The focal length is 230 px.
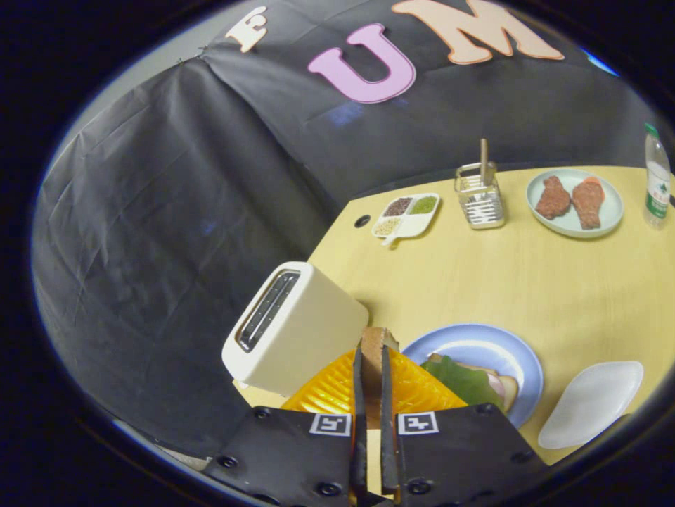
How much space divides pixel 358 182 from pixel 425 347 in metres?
0.72

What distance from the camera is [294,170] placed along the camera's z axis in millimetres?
911

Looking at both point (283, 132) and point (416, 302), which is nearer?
point (416, 302)

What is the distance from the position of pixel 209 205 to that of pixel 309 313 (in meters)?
0.70

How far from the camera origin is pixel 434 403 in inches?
2.84

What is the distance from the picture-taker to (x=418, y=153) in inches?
24.52

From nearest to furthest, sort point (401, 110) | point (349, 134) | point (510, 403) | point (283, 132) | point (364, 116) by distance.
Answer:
point (510, 403)
point (401, 110)
point (364, 116)
point (349, 134)
point (283, 132)

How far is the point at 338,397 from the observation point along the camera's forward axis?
83mm

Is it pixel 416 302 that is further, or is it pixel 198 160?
pixel 198 160

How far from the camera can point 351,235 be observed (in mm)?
657

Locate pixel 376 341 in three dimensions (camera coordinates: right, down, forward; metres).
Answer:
(0.023, 0.063, 0.133)

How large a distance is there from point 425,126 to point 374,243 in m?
0.42

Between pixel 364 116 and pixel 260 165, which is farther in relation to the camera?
pixel 260 165

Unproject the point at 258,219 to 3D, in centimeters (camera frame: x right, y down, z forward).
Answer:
(-31.2, -15.2, 86.0)

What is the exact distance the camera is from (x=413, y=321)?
13.16 inches

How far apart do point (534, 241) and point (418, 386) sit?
1.149 feet

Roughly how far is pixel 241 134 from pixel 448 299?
97.6 centimetres

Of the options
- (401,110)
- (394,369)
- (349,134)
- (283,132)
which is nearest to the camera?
(394,369)

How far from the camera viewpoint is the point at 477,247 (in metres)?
0.35

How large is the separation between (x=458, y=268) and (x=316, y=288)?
23.4cm

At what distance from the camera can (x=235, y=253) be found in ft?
2.69

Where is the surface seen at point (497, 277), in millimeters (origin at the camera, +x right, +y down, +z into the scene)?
(240, 41, 287)

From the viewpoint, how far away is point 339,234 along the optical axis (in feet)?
2.34
